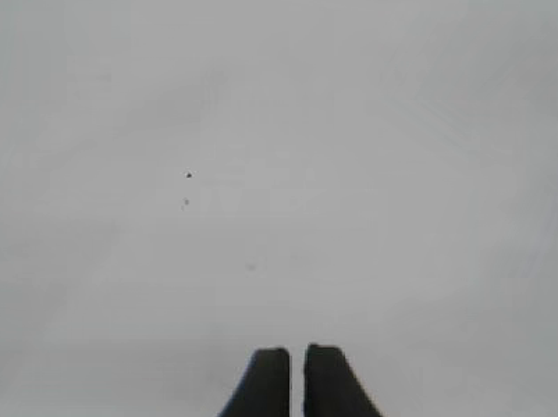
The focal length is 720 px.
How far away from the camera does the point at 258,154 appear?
41.4 cm

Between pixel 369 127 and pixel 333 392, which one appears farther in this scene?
pixel 369 127

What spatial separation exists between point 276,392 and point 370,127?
1.101ft

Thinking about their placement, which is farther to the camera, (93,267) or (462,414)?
(93,267)

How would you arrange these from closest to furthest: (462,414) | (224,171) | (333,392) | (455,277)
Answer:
(333,392), (462,414), (455,277), (224,171)

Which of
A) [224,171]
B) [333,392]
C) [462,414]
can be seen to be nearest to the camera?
[333,392]

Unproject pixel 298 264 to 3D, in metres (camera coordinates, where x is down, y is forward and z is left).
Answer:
(0.029, 0.371, -0.010)

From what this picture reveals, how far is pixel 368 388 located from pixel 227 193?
0.134 m

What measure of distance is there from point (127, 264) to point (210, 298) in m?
0.048

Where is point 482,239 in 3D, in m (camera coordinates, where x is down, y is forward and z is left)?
(0.017, 0.377, -0.107)

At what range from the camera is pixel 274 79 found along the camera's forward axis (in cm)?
44.9

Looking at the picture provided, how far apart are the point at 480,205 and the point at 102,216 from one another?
206 millimetres

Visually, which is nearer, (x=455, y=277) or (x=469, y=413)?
(x=469, y=413)

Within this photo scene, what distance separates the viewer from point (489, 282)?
36.2cm

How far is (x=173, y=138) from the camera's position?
1.388ft

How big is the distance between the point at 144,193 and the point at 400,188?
0.142 m

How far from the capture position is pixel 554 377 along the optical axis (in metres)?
0.332

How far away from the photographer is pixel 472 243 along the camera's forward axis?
376 mm

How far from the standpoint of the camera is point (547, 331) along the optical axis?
0.345 metres

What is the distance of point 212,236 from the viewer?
0.383 metres

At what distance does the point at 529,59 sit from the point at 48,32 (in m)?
0.308

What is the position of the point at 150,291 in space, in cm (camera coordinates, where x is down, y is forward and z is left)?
(4.2, 36.5, 6.5)

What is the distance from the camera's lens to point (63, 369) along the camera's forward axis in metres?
0.342
